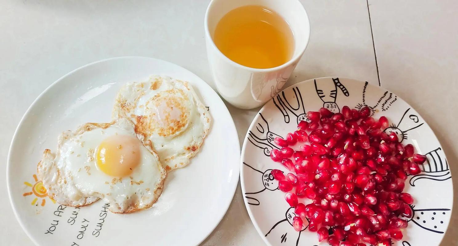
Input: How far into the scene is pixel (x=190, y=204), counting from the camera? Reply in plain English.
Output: Seen from the camera, pixel (x=190, y=204) lies at a depth of 11.6 inches.
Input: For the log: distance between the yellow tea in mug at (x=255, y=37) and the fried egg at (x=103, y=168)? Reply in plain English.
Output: The yellow tea in mug at (x=255, y=37) and the fried egg at (x=103, y=168) are 6.6 inches apart.
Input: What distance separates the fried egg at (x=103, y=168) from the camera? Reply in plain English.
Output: The image puts the fried egg at (x=103, y=168) at a depth of 11.7 inches.
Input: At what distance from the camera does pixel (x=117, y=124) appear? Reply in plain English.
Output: From the viewpoint of this photo, pixel (x=117, y=124) is 12.4 inches away.
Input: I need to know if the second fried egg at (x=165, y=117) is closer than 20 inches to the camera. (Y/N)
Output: Y
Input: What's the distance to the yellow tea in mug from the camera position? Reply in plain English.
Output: In camera coordinates, the yellow tea in mug has a depth of 12.4 inches.
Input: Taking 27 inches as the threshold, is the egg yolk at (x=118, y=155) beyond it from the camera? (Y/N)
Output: N
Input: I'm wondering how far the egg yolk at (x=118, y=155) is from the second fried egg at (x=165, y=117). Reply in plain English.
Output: The estimated distance from the egg yolk at (x=118, y=155) to the second fried egg at (x=165, y=117) is 1.9 inches.
